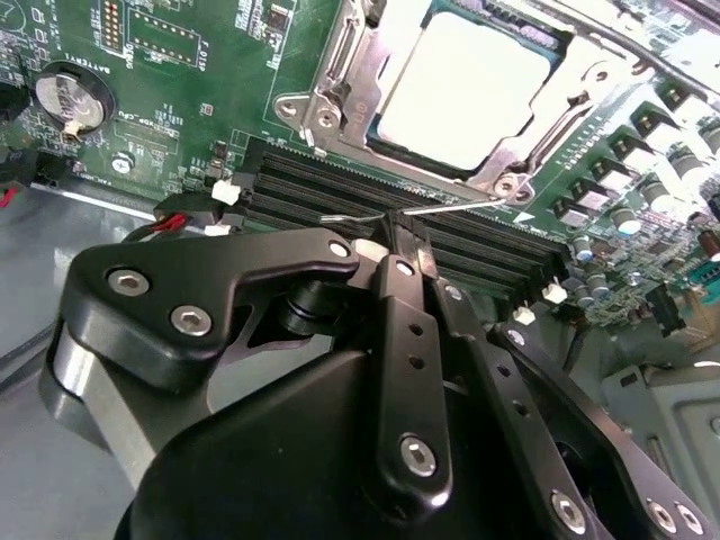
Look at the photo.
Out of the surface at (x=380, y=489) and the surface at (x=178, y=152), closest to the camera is the surface at (x=380, y=489).
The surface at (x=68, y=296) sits 2.8 inches from the camera.
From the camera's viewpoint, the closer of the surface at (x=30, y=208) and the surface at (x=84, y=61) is the surface at (x=84, y=61).
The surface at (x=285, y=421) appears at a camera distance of 2.7 inches.
